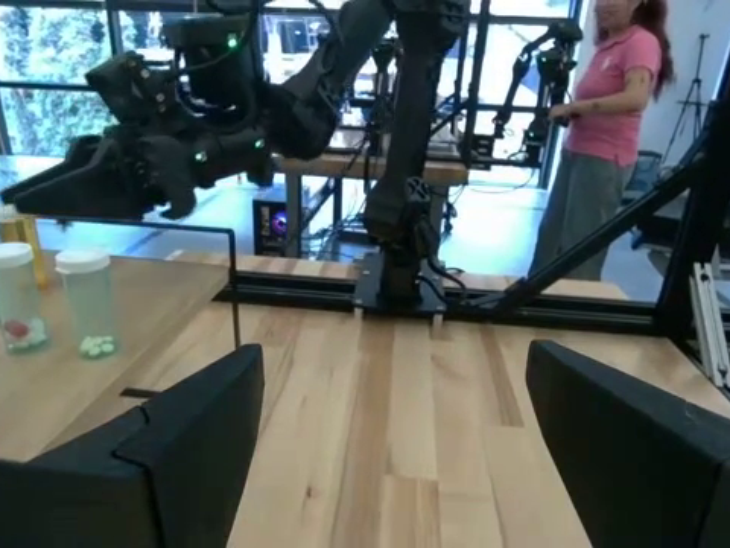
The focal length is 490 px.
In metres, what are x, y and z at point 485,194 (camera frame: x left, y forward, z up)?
(-0.942, 3.887, 0.624)

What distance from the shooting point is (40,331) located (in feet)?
0.945

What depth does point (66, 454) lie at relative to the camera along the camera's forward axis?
0.195 ft

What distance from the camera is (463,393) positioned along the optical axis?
0.525m

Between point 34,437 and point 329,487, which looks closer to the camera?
point 34,437

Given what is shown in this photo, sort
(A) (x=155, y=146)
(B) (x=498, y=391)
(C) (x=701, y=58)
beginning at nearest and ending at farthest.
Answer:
(A) (x=155, y=146)
(B) (x=498, y=391)
(C) (x=701, y=58)

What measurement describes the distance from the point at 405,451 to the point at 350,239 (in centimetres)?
242.7

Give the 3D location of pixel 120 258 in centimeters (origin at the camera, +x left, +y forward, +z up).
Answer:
(21.7, 43.0, 1.4)

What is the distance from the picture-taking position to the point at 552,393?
9.6cm

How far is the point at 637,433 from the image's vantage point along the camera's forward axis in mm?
72

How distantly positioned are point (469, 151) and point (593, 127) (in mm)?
502

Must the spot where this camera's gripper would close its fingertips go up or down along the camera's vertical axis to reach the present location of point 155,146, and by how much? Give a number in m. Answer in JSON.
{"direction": "up", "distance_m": 0.104}

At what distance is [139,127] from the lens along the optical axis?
0.361 meters

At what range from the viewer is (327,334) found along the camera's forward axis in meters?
0.623

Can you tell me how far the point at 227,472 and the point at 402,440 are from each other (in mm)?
390

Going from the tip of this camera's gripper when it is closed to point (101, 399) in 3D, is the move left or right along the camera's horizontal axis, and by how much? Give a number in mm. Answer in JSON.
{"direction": "left", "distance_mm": 147}

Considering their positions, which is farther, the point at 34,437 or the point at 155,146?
the point at 155,146

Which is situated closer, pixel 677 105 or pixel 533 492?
pixel 533 492

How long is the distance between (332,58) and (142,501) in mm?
487

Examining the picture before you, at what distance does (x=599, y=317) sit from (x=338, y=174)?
1320 mm

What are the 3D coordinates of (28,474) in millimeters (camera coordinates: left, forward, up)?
(28, 39, -17)

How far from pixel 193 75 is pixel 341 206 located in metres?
2.467

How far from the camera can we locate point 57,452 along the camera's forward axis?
0.060 metres

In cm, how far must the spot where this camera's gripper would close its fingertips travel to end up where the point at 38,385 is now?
23.5

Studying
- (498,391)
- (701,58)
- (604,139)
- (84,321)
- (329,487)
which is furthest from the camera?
(701,58)

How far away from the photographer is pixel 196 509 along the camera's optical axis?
0.233 feet

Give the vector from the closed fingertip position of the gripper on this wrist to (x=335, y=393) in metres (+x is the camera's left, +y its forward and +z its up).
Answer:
(0.038, 0.401, -0.104)
